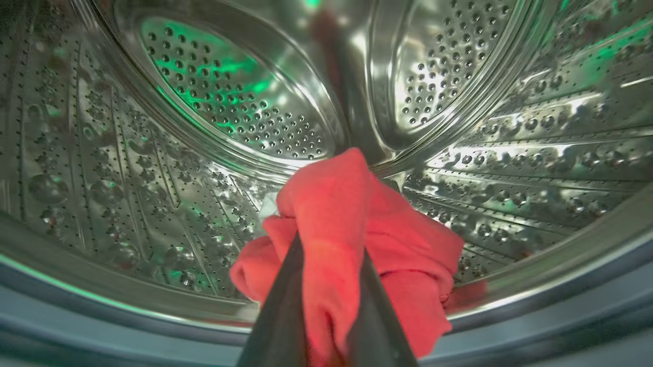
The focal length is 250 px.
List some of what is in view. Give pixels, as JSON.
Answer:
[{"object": "drum", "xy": [230, 101]}]

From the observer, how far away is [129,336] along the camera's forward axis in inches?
5.54

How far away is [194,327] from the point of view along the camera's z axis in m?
0.163

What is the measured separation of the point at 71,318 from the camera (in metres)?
0.126

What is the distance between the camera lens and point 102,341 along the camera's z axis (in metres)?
0.130

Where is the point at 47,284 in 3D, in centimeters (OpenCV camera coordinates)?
(-14.9, 5.9, 12.6)

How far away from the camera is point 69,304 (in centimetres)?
12.9

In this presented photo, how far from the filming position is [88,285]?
0.141 meters

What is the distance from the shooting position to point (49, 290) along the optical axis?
0.125 metres

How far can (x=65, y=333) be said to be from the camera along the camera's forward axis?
0.120 m

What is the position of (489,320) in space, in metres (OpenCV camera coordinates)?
(0.086, 0.076, 0.127)
